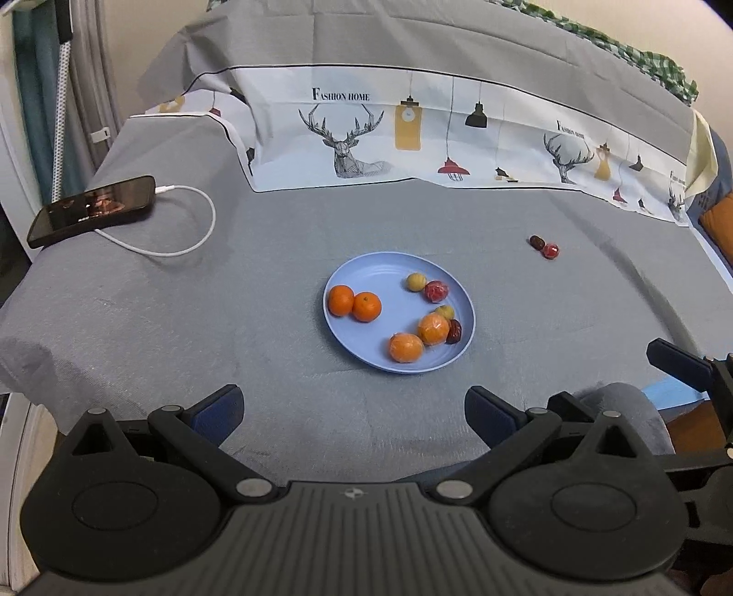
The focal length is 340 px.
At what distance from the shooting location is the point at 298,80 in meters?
0.595

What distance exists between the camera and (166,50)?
514 millimetres

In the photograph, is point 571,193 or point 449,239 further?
point 571,193

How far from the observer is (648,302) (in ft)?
1.663

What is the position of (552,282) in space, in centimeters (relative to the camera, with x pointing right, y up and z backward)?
(33.8, 3.9, -51.9)

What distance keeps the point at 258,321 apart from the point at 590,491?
38.8cm

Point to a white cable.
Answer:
[215, 217]

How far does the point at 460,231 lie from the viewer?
582 millimetres

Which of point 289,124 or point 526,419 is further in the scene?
point 289,124

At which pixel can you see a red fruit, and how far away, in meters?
[437, 292], 0.452 meters

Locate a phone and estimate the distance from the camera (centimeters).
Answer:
(92, 209), 27.2 centimeters

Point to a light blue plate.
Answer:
(380, 279)

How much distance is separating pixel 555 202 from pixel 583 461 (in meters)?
0.803

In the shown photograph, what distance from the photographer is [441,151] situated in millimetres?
726

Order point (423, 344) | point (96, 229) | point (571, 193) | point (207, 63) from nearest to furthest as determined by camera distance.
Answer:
point (96, 229), point (423, 344), point (207, 63), point (571, 193)

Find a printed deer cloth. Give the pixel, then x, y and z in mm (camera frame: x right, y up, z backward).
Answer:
(412,137), at (128, 384, -707)

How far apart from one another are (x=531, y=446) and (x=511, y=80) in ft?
2.787

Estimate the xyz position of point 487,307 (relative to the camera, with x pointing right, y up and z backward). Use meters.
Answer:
(0.188, -0.004, -0.468)

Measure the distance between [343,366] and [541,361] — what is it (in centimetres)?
26.8

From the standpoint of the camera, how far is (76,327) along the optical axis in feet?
0.688

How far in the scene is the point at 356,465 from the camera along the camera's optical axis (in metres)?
0.318

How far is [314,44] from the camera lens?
22.01 inches
